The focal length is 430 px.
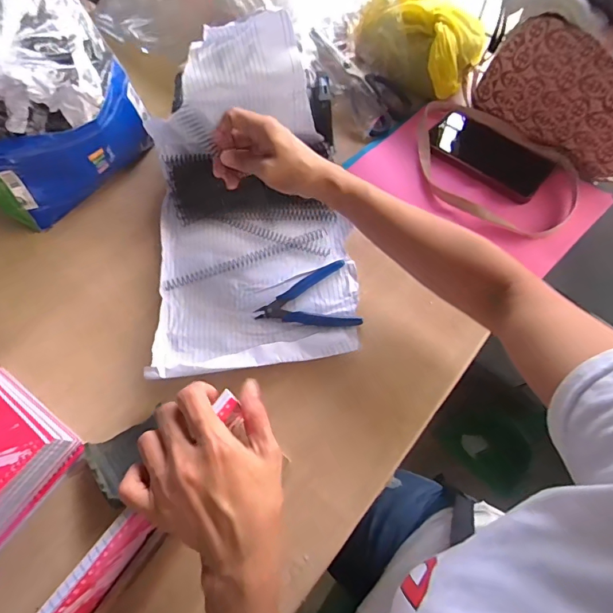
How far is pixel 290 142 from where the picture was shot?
0.417 meters

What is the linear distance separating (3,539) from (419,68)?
756 millimetres

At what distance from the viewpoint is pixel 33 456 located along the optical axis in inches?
15.86

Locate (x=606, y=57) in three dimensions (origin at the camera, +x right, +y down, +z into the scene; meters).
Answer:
(0.334, -0.277, 0.478)

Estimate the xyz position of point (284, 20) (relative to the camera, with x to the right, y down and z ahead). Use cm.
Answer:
(-2.4, -31.0, 46.7)

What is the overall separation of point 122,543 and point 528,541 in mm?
254

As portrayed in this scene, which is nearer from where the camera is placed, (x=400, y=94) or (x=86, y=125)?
(x=86, y=125)

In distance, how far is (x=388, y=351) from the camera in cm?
49.7

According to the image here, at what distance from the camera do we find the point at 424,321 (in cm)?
51.4

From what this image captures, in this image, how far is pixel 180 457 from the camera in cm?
27.9

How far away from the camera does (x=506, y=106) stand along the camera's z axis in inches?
23.34

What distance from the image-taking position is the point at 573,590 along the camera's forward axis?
20.8 cm

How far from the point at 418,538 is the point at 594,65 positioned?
58.8cm

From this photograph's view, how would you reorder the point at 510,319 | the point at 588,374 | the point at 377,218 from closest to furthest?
1. the point at 588,374
2. the point at 510,319
3. the point at 377,218

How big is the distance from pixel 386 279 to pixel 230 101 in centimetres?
27.8

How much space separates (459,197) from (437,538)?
16.21 inches

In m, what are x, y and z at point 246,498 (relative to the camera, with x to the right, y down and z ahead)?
(-0.039, 0.125, 0.283)

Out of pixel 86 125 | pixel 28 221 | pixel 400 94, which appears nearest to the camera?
pixel 86 125

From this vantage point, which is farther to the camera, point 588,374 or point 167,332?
point 167,332

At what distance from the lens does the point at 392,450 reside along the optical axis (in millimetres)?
459

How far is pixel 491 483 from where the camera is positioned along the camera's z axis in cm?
132.4

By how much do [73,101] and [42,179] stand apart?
0.114m
